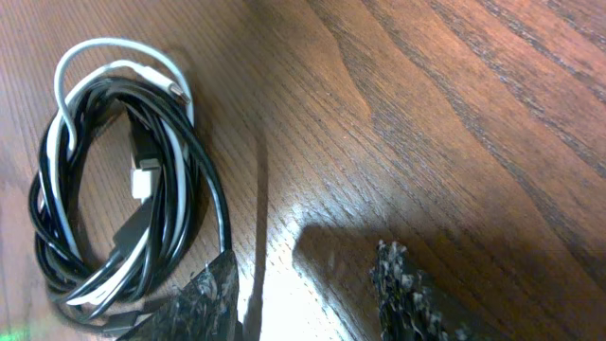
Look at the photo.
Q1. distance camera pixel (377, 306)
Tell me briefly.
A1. Pixel (377, 306) sits 9.7 centimeters from the camera.

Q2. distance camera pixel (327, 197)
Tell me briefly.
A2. Pixel (327, 197) sits 10.8 centimeters from the camera.

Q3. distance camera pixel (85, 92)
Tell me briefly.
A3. Pixel (85, 92) sits 15.8 centimeters from the camera.

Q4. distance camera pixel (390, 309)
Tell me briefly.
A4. Pixel (390, 309) sits 7.8 centimeters from the camera.

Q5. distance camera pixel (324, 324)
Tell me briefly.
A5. Pixel (324, 324) sits 10.5 centimeters from the camera.

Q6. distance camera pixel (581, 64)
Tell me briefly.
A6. Pixel (581, 64) sits 8.0 centimeters from the camera.

